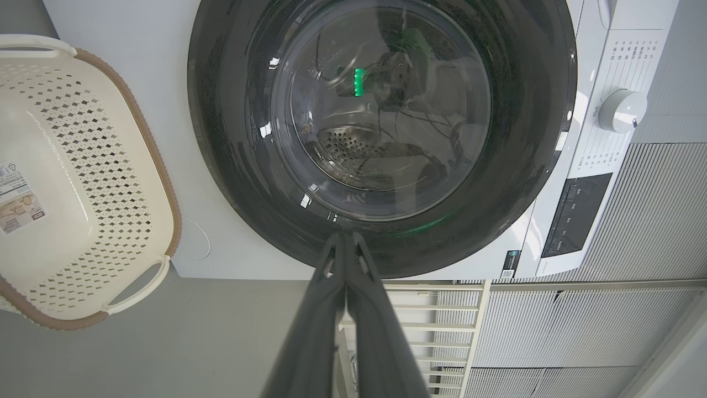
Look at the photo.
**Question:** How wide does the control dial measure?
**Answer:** 5.4 cm.

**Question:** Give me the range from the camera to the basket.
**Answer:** 38.6 cm.

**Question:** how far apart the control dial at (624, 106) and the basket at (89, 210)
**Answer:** 74.3 cm.

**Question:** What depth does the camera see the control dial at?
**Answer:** 30.5 cm.

